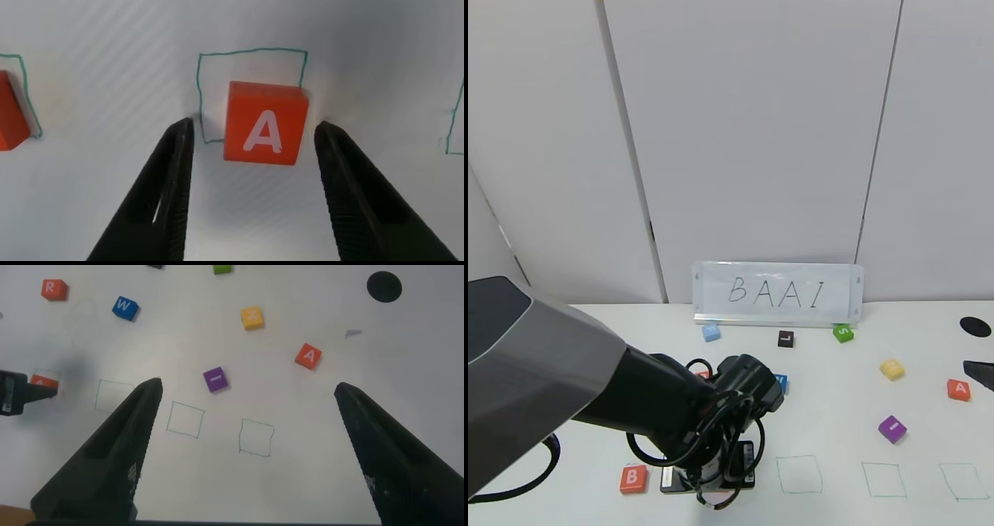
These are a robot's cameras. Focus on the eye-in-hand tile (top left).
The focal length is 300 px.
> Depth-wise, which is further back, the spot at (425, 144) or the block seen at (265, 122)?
The spot at (425, 144)
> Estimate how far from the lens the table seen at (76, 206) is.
146 millimetres
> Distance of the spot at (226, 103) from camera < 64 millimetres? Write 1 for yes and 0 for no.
0
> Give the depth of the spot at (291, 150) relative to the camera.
113 millimetres
